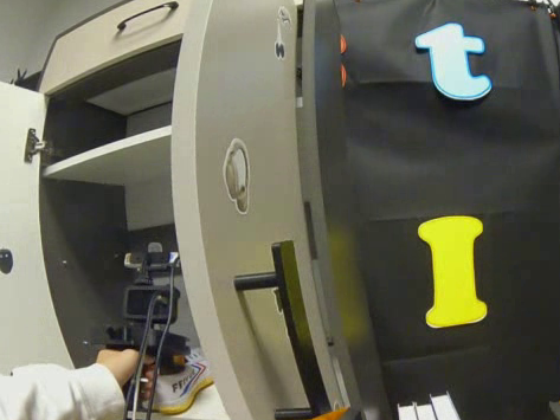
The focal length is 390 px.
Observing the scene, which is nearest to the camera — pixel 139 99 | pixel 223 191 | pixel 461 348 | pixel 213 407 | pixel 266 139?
pixel 223 191

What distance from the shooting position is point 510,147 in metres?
0.870

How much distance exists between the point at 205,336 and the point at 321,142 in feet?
1.063

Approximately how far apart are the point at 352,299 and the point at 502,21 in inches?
42.52

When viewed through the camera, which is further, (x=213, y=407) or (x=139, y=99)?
(x=139, y=99)

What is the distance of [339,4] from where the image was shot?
102.8cm

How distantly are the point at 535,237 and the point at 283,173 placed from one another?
0.820 meters

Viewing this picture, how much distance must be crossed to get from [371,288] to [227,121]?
31.18 inches

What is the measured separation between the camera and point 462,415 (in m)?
0.844

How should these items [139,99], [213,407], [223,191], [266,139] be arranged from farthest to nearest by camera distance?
[139,99]
[213,407]
[266,139]
[223,191]

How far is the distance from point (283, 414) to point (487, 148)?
0.931 m

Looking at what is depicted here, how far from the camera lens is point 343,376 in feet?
1.295

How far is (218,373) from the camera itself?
0.184 metres

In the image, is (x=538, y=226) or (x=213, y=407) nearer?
(x=213, y=407)

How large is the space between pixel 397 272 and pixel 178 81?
0.841m

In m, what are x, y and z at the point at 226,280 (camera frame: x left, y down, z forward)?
(0.031, 0.042, 0.206)

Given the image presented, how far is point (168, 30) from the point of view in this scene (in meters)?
0.503

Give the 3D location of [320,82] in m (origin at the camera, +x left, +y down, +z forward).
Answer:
(-0.040, -0.186, 0.471)

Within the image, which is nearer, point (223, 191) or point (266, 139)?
point (223, 191)

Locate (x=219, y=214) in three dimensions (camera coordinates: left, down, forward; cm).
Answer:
(3.5, 0.2, 21.3)

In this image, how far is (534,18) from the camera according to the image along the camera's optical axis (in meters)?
0.902

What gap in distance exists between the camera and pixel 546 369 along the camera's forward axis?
2.595 ft

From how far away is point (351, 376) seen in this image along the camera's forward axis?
1.287 ft
